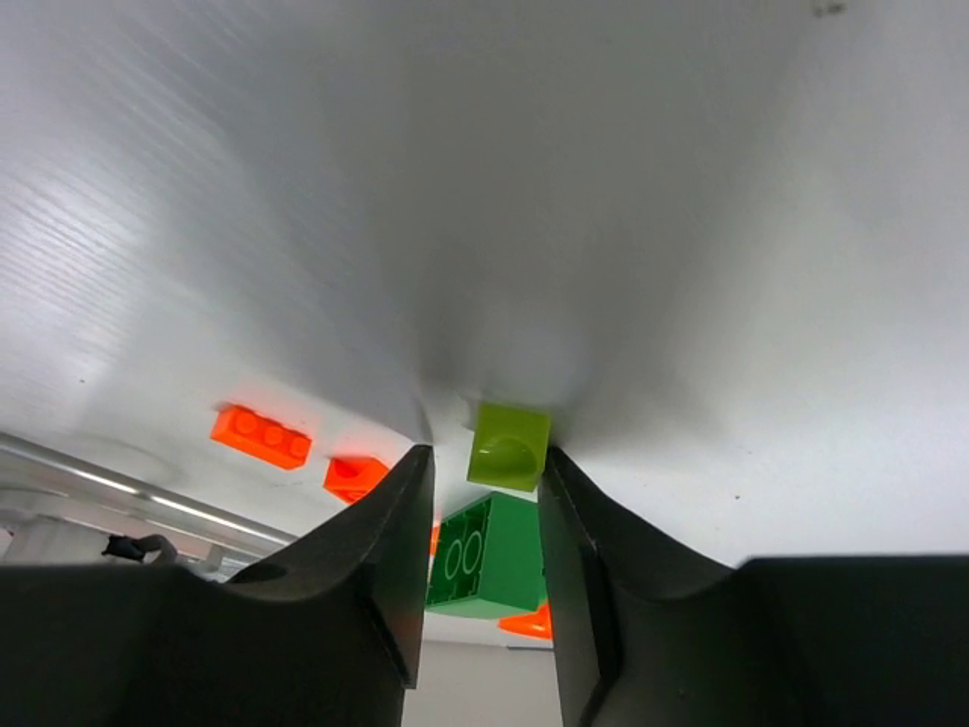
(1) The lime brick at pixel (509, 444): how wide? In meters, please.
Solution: 0.016m
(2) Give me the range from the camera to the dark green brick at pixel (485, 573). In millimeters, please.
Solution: 168mm
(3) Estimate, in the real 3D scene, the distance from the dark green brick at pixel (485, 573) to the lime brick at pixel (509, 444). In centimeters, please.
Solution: 5.7cm
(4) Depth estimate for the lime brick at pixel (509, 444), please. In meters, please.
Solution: 0.129m
